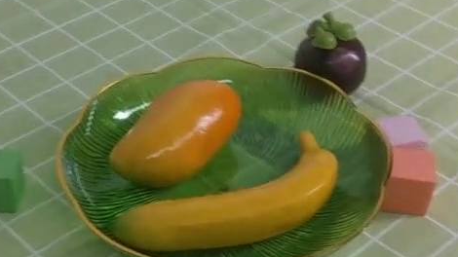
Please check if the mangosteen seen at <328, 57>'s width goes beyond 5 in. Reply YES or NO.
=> NO
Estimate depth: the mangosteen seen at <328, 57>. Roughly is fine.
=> About 0.73 m from the camera.
